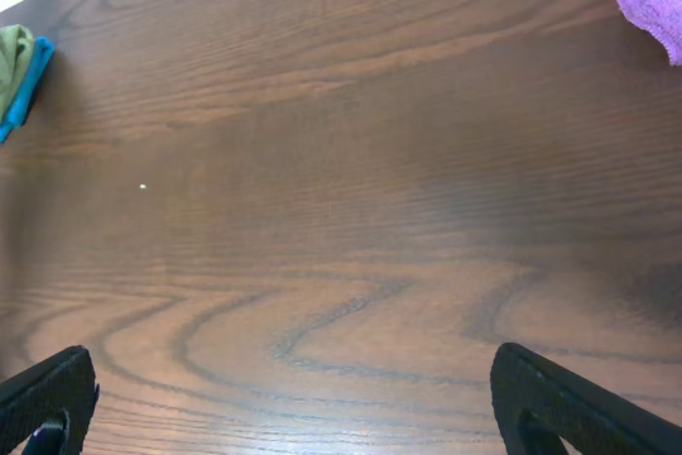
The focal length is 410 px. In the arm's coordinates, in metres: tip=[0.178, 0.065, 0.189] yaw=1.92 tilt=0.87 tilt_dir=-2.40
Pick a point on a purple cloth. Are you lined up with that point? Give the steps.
Purple cloth: pixel (671, 32)
Going straight down, the gripper lands at: (416, 379)
Gap right in the picture: about 0.178 m
Gap up in the picture: about 0.203 m
Picture right, in the arm's axes = (cos(yaw), sin(yaw)) = (cos(1.92), sin(1.92)) = (-0.342, 0.940)
Picture up, in the arm's axes = (-sin(yaw), cos(yaw)) = (-0.940, -0.342)
Move = gap right * picture right + gap up * picture up = 0.178 * (-0.342, 0.940) + 0.203 * (-0.940, -0.342) = (-0.252, 0.098) m
New position = tip + move = (0.178, 0.065) + (-0.252, 0.098) = (-0.074, 0.163) m
Distance to move = sqrt((-0.252)^2 + 0.098^2) = 0.270 m
Lined up (within 0.02 m)? 0.270 >= 0.02, so no
